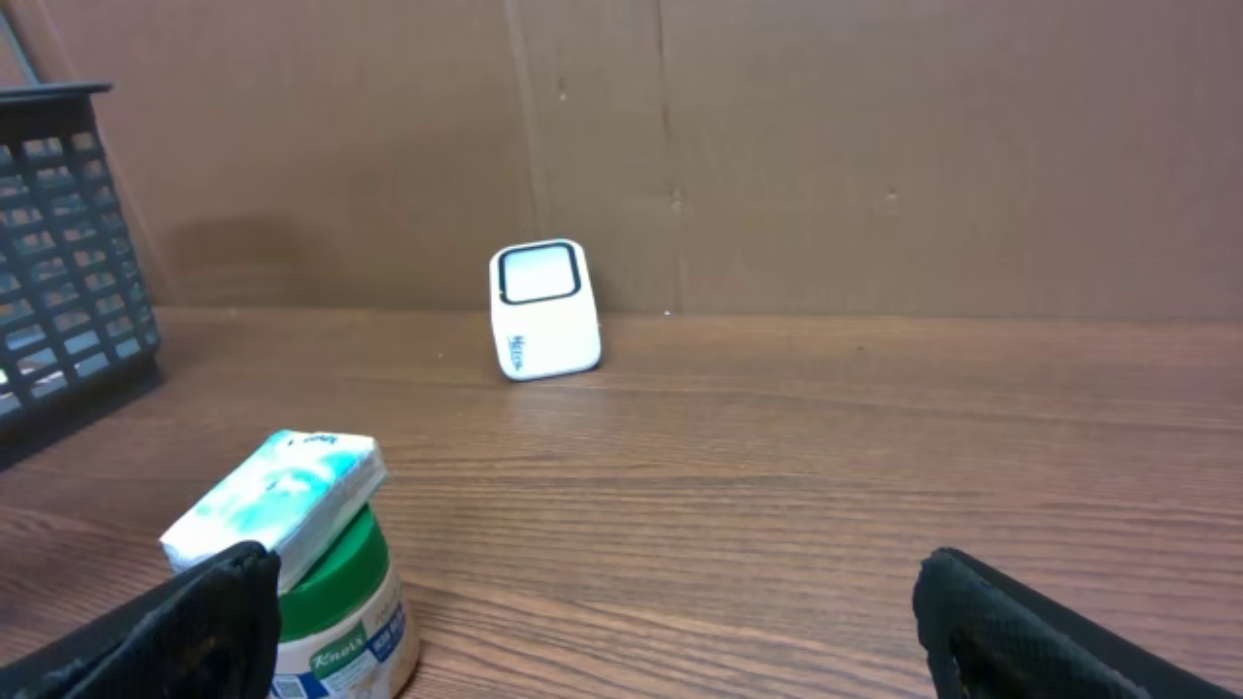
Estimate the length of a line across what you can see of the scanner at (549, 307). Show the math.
Physical span ≈ 9.1 cm
Edge pixels: (490, 318), (595, 300)
Span in the image = sqrt((595 - 490)^2 + (318 - 300)^2) = 107 px
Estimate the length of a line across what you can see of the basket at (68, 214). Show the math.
Physical span ≈ 27.6 cm
Edge pixels: (80, 84), (80, 404)
Span in the image = 404 - 84 = 320 px
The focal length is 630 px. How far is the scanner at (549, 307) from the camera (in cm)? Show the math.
Distance from the camera = focal length * physical span / span in the image = 630 * 9.1 / 107 = 53.6 cm
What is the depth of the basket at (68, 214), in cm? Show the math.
Distance from the camera = focal length * physical span / span in the image = 630 * 27.6 / 320 = 54.3 cm
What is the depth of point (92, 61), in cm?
76.9
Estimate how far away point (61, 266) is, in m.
0.53
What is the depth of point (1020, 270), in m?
0.53
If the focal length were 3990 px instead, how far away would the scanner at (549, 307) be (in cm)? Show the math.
Distance from the camera = focal length * physical span / span in the image = 3990 * 9.1 / 107 = 339.3 cm
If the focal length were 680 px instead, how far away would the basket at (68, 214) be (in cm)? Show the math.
Distance from the camera = focal length * physical span / span in the image = 680 * 27.6 / 320 = 58.6 cm
